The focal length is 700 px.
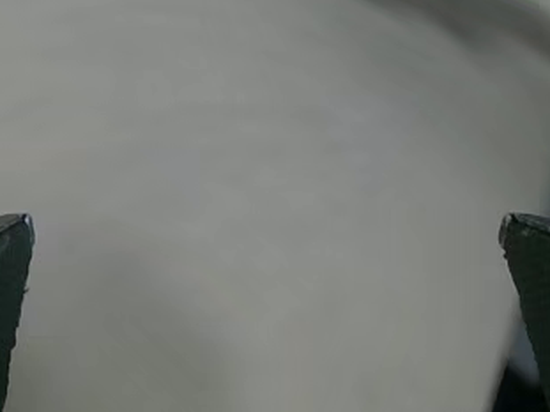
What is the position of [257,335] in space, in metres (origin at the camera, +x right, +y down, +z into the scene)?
(-0.006, 0.040, 0.218)

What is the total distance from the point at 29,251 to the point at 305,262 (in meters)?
0.154

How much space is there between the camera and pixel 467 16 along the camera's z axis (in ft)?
1.471

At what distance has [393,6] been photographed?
15.80 inches

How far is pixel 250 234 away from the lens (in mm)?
241

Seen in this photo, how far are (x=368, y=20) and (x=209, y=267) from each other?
7.99 inches

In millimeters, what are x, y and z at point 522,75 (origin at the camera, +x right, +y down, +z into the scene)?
(149, -80, 437)

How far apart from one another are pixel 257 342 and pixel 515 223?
0.412 ft

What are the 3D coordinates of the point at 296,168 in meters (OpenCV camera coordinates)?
(0.008, -0.014, 0.274)

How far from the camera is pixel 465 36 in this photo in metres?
0.427

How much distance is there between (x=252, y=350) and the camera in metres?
0.213

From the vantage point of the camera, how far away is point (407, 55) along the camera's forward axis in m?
0.372

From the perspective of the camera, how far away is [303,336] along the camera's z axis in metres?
0.228

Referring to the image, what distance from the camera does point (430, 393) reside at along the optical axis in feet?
0.805

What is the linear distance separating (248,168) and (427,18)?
20.5 cm

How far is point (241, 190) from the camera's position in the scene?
0.827ft

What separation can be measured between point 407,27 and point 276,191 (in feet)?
0.584
